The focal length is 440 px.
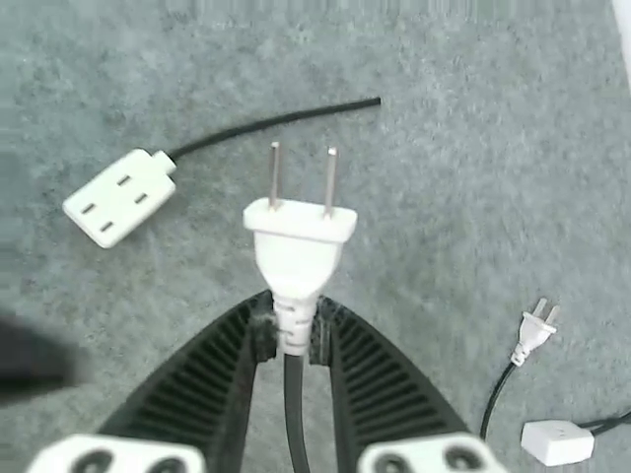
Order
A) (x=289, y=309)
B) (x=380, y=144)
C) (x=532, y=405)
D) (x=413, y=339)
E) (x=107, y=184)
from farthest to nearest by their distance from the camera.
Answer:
(x=532, y=405)
(x=413, y=339)
(x=380, y=144)
(x=107, y=184)
(x=289, y=309)

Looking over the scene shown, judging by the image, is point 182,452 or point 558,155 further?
point 558,155

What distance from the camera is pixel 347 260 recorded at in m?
0.288

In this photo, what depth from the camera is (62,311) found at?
0.241m

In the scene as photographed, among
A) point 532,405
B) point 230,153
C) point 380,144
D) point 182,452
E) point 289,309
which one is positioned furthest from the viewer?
point 532,405

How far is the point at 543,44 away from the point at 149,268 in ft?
0.987

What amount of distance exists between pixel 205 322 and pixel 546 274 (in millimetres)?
254

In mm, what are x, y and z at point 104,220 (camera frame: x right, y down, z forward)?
(-110, -8, 222)

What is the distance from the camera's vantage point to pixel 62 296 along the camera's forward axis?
24.0cm

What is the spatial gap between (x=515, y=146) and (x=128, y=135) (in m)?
0.252

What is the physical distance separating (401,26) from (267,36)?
0.086m

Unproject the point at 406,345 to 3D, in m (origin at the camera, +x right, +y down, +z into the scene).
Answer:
(0.057, 0.076, 0.312)

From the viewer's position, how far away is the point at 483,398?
1.115 feet

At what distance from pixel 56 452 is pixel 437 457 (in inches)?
2.39

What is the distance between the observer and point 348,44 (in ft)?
0.882

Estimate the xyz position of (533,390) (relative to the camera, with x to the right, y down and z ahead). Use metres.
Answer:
(0.166, 0.122, 0.355)

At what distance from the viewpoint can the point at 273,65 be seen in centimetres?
25.7

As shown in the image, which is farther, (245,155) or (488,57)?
(488,57)

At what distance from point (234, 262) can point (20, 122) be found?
0.130m

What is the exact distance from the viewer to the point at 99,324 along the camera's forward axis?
24.8 centimetres

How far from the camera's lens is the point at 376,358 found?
0.101 metres

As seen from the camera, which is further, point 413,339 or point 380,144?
point 413,339

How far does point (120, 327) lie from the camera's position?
0.252m
